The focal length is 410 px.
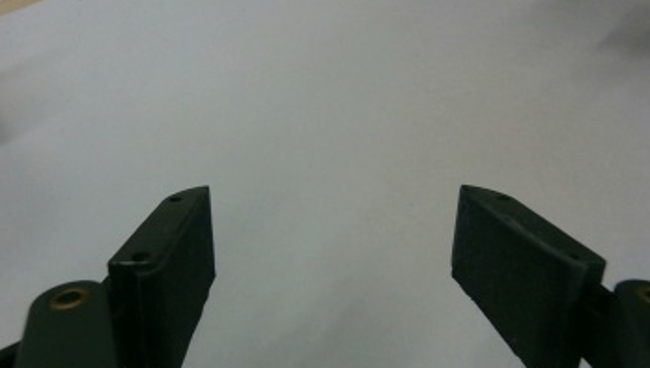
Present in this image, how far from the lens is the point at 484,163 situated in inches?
8.98

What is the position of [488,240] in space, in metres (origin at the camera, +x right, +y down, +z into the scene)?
(0.035, 0.012, 0.089)

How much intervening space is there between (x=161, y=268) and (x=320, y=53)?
252 mm

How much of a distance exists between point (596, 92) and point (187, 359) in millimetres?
288

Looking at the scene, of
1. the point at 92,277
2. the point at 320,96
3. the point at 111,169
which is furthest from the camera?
the point at 320,96

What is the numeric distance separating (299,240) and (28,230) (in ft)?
0.43

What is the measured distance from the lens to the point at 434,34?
313 mm

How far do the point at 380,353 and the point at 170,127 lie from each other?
17.0 centimetres

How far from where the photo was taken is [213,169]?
0.714 feet

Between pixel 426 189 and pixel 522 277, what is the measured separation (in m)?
0.14

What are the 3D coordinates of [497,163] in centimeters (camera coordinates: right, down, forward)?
(9.5, -1.1, 22.9)

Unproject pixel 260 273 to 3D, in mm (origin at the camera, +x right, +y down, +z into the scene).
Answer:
(-29, 40, 179)

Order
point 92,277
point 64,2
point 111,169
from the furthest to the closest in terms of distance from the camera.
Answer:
point 64,2 → point 111,169 → point 92,277

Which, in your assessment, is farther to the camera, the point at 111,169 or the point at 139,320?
the point at 111,169

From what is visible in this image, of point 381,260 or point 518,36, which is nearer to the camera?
point 381,260

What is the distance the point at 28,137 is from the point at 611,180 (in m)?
0.33

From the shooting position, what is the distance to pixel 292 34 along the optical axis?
0.31 m

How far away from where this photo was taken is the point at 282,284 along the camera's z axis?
0.18 meters

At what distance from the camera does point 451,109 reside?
0.843ft

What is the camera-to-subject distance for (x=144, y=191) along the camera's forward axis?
0.675 ft

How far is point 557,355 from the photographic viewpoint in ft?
0.24

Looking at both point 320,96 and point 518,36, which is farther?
point 518,36

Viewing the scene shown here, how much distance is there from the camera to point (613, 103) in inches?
10.48
